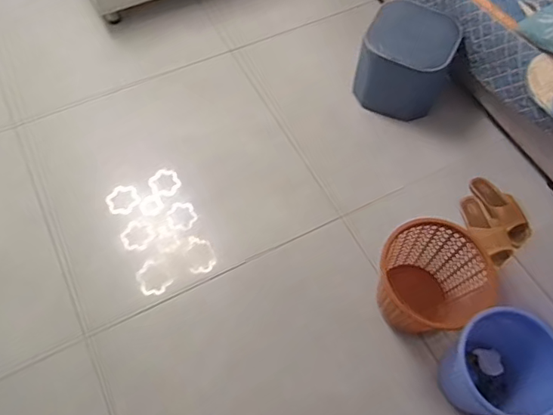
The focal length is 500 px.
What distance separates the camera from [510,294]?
4.105 ft

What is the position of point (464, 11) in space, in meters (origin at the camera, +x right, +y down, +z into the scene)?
(0.604, -0.629, 1.577)

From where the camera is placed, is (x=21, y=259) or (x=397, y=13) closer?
(x=21, y=259)

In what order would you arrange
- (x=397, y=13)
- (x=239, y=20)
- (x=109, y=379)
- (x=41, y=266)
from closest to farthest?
(x=109, y=379) < (x=41, y=266) < (x=397, y=13) < (x=239, y=20)

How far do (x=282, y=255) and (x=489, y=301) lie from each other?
23.62 inches

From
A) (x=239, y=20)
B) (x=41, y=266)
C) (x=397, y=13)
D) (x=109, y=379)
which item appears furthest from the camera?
(x=239, y=20)

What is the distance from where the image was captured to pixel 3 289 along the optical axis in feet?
4.729

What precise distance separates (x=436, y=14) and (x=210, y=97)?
90.5cm

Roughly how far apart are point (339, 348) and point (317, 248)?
30.3 cm

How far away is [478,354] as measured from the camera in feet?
4.357

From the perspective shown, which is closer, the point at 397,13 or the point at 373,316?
the point at 373,316

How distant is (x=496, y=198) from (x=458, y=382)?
2.302 feet

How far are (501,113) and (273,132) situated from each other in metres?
0.794

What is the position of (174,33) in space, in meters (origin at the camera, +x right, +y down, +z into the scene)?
(-0.425, -0.728, 2.074)

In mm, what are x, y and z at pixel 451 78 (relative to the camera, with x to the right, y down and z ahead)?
(613, -450, 1723)

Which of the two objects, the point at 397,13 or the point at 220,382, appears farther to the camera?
the point at 397,13

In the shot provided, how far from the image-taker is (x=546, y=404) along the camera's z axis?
1171mm

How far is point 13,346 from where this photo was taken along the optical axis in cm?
143.2

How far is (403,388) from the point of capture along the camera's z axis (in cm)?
139.3

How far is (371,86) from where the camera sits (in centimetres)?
175.4

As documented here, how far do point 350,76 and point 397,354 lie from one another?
972 millimetres

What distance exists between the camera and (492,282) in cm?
125.0

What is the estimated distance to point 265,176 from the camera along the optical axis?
5.358ft
